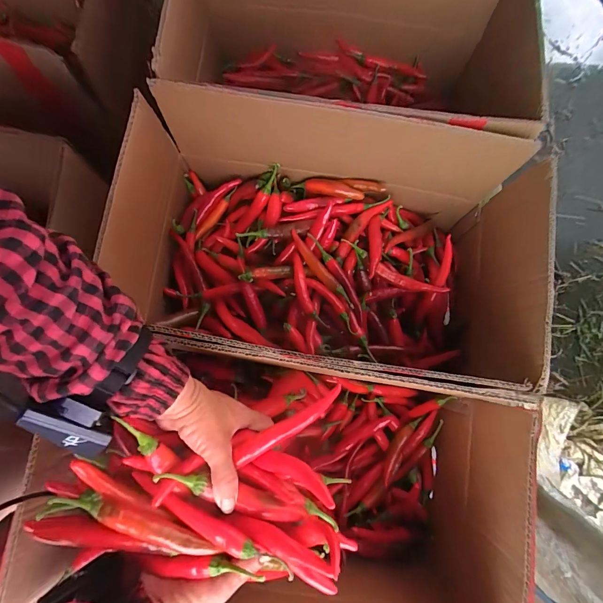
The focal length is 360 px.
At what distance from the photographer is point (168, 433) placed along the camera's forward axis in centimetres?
34.2

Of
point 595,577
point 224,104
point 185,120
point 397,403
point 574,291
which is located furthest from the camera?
point 574,291

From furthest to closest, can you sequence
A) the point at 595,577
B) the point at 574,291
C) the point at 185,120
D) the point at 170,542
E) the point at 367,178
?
1. the point at 574,291
2. the point at 595,577
3. the point at 367,178
4. the point at 185,120
5. the point at 170,542

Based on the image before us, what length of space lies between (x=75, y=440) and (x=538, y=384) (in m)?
0.46

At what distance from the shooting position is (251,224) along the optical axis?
614mm

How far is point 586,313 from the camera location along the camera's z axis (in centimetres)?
157.1

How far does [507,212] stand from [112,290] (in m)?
0.52

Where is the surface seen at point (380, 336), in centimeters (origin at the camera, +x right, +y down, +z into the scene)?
(12.3, 5.4, 55.9)

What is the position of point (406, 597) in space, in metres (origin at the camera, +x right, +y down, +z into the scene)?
(0.148, 0.416, 0.501)

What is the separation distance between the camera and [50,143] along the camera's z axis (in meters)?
0.48

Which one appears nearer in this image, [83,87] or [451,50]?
[83,87]

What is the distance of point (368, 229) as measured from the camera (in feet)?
1.87

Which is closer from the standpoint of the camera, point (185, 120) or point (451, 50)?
point (185, 120)

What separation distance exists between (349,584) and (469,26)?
99.1 cm

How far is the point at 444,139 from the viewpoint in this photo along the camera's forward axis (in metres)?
0.47

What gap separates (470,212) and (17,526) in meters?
0.73

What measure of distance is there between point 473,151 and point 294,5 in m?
0.47

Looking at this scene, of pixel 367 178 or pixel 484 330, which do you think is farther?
pixel 367 178

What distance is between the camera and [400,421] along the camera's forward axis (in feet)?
2.12

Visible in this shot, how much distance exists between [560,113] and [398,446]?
73.99 inches

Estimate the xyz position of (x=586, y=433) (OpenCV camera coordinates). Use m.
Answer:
(1.207, 0.560, 1.510)

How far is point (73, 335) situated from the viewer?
26.6 centimetres

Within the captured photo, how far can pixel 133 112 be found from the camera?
44.8 centimetres
